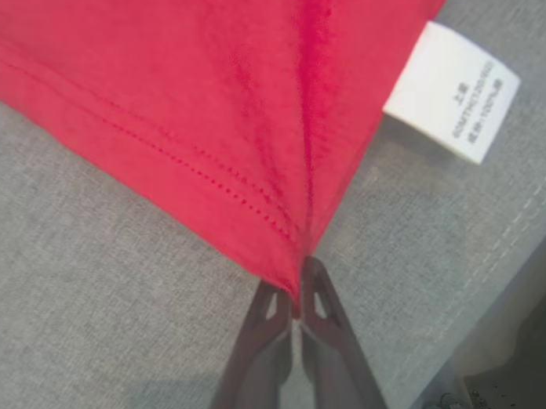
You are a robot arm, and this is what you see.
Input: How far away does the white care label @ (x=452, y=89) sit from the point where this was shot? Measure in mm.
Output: That's 101mm.
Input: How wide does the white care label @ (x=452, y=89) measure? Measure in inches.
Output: About 1.1in across.
